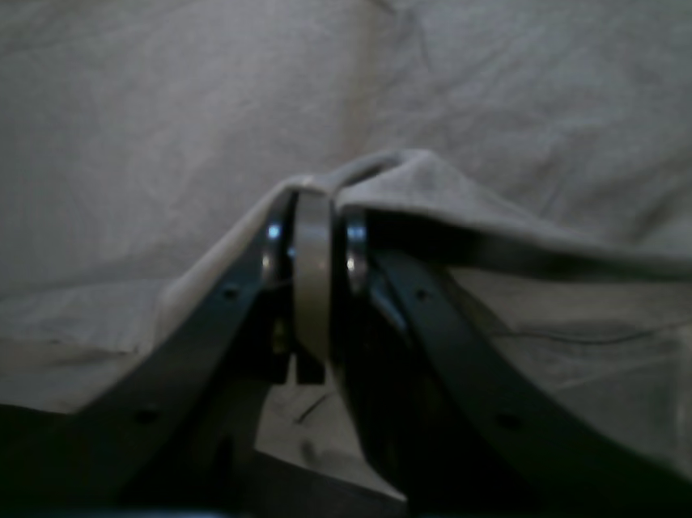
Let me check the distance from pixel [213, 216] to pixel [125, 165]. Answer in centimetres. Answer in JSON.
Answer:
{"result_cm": 8.2}
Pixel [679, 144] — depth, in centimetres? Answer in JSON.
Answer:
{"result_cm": 16.7}
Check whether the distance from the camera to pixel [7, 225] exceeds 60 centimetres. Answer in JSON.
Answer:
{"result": false}
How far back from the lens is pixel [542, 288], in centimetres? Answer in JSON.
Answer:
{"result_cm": 16.7}
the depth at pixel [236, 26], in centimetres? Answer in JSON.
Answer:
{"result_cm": 25.1}
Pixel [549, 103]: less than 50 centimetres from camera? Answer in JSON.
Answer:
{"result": true}
